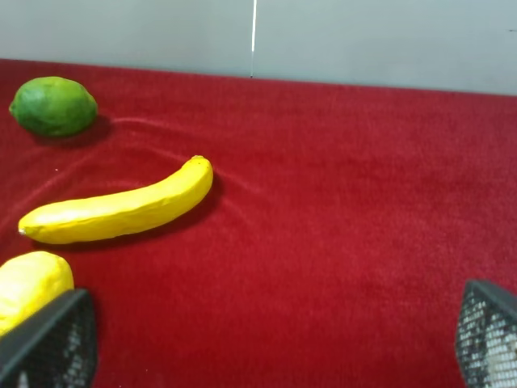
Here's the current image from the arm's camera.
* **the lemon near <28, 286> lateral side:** Left
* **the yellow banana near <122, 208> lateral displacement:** 12.5cm left
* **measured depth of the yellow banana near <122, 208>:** 44.2cm
